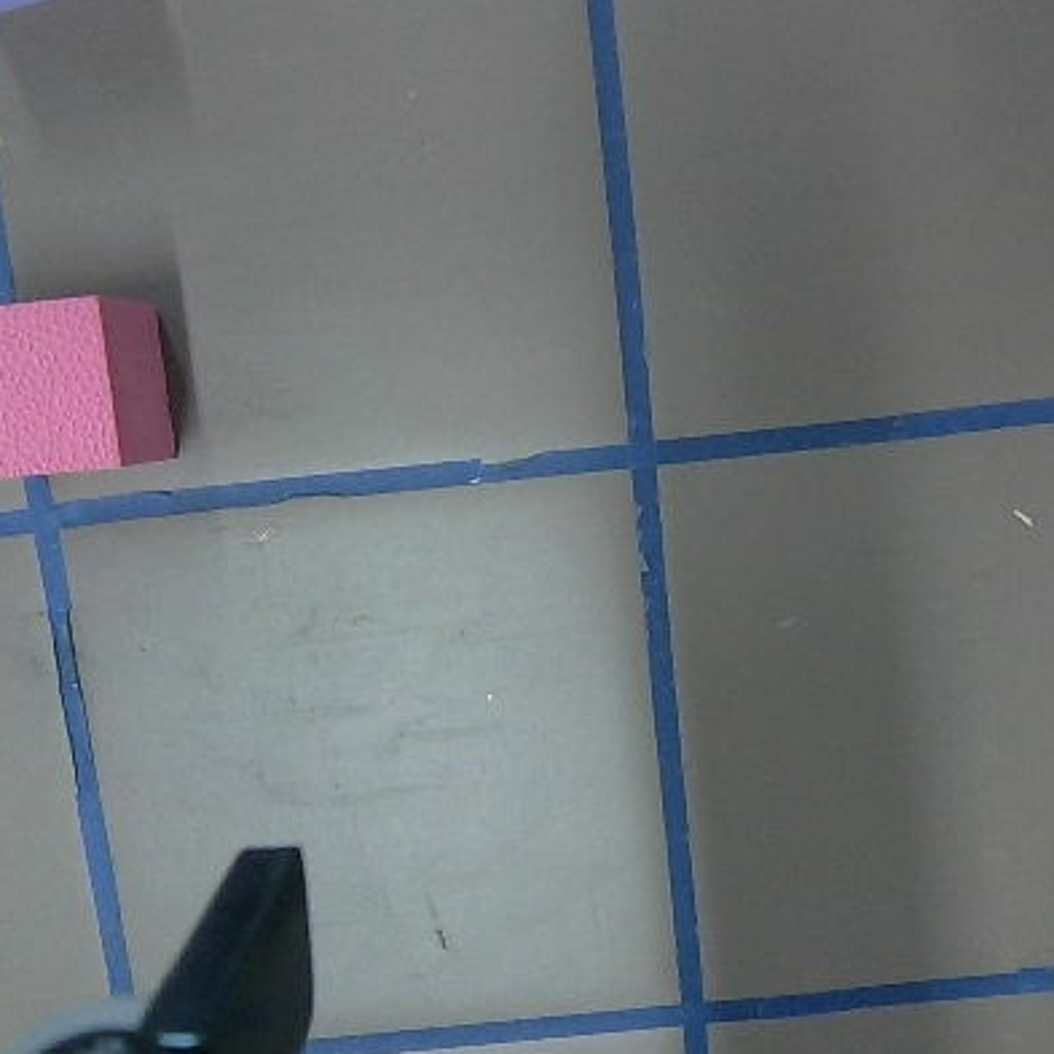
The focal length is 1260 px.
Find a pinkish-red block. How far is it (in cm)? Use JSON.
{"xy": [49, 390], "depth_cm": 43.1}
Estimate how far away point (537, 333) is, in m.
0.49
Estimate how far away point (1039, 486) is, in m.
0.49
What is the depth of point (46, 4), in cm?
46.8
